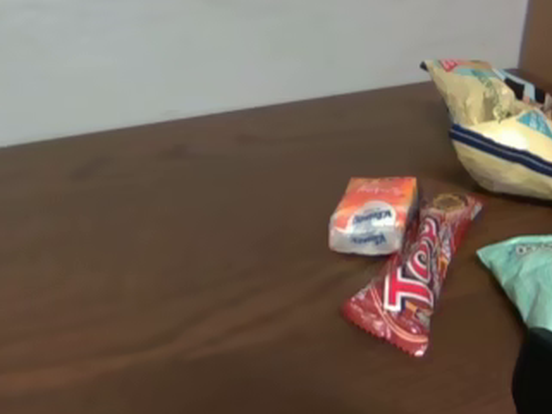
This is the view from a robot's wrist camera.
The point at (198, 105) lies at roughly 620mm from the camera.
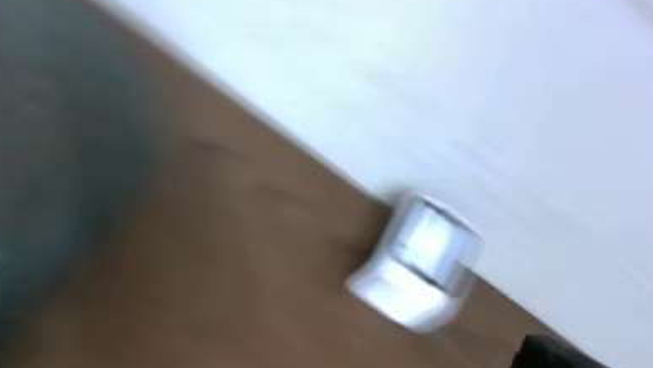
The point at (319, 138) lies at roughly 670mm from the camera.
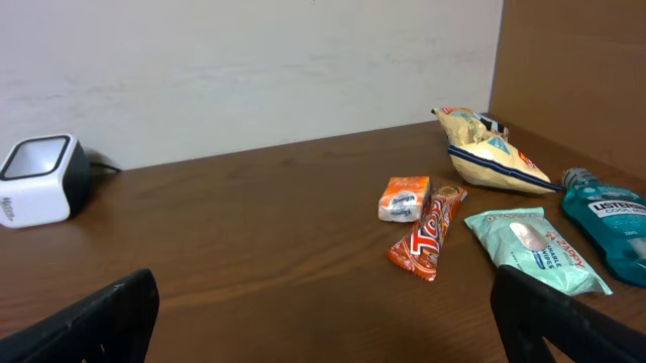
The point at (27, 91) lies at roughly 488mm from the camera.
